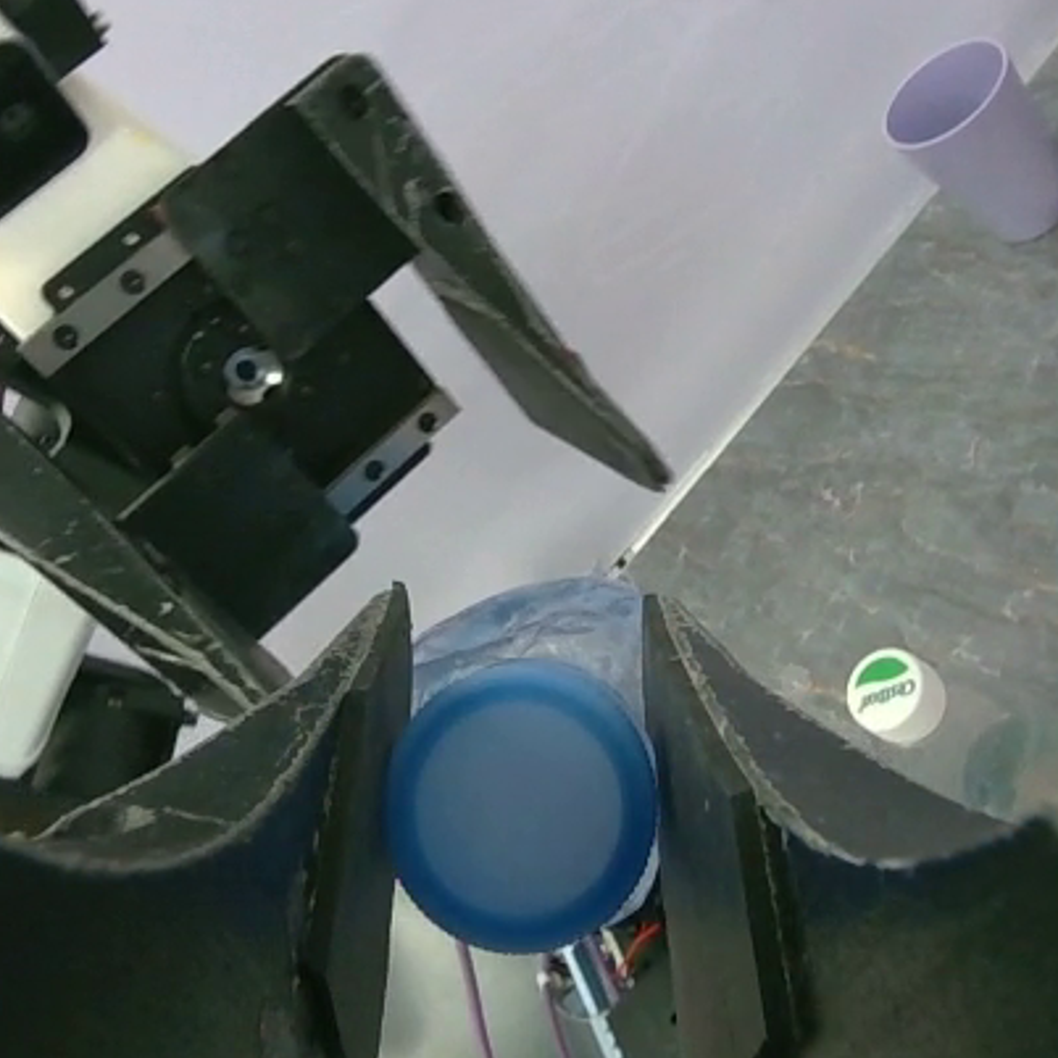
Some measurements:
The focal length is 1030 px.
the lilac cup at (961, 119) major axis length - 14 centimeters
